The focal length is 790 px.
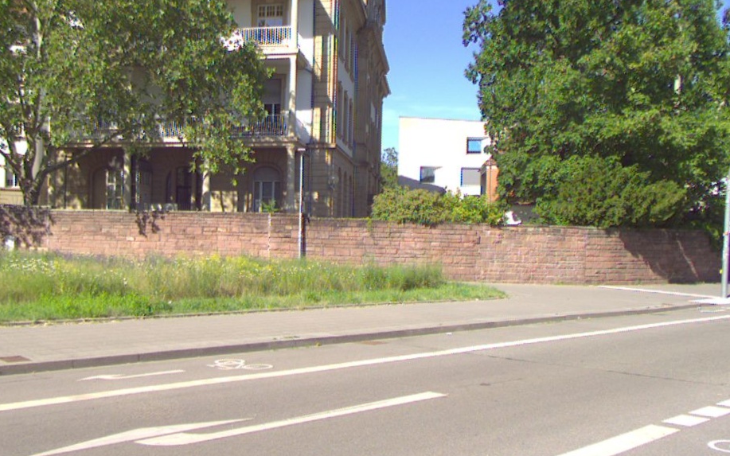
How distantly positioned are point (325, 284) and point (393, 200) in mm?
12252

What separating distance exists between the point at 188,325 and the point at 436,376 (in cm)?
486

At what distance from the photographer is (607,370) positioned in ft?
35.7

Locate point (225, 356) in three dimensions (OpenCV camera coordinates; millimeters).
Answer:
(-1932, 1712, 10775)

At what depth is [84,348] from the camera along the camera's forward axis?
9.92m

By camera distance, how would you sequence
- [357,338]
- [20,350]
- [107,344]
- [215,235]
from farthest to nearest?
[215,235] → [357,338] → [107,344] → [20,350]

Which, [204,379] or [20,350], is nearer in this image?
[204,379]

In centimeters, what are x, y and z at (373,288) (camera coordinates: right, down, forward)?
(16, 146, 2011)

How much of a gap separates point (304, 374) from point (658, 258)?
2996 centimetres

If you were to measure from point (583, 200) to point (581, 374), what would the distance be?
2425 cm

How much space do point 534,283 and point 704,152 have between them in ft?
32.7

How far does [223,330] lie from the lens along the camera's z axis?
41.1ft

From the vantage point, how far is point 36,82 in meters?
26.8

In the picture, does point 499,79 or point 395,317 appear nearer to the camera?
point 395,317

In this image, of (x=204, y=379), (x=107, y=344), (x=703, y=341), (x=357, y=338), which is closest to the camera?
(x=204, y=379)

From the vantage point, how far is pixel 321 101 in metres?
42.6

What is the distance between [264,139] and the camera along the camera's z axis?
39.8 meters

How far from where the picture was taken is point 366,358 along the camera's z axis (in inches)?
437

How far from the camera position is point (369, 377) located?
946cm

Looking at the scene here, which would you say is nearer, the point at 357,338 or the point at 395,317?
the point at 357,338

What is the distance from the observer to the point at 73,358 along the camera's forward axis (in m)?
9.40

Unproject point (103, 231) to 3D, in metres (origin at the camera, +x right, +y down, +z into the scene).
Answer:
(-10.43, 0.13, 30.30)

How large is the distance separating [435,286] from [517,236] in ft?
35.3
